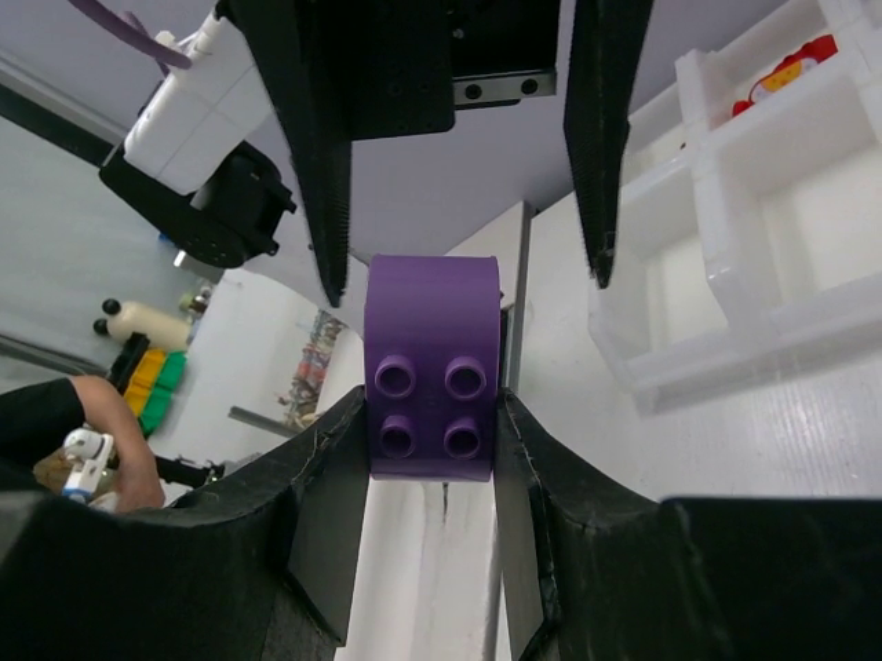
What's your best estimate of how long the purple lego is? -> Around 56 mm, longest side.
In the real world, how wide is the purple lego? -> Close to 31 mm.
